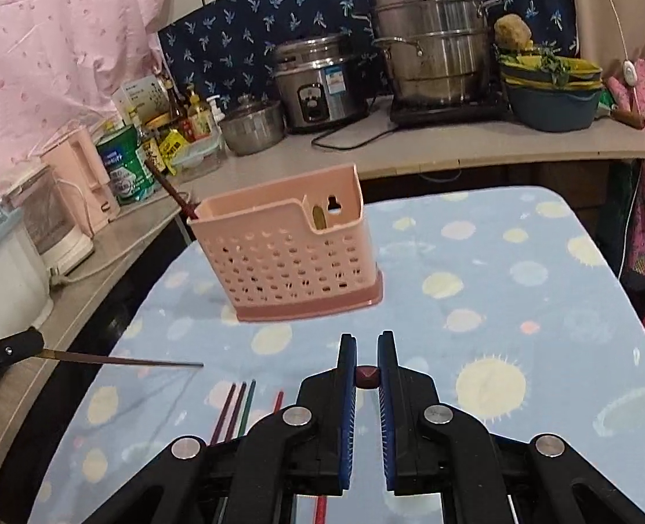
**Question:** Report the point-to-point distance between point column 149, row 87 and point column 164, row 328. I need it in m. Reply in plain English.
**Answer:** I'd say 1.061 m.

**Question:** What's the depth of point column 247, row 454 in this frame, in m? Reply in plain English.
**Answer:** 0.064 m or so.

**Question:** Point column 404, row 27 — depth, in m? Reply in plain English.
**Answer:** The depth is 0.658 m.

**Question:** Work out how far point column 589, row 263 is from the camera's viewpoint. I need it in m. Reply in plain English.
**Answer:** I'd estimate 0.340 m.

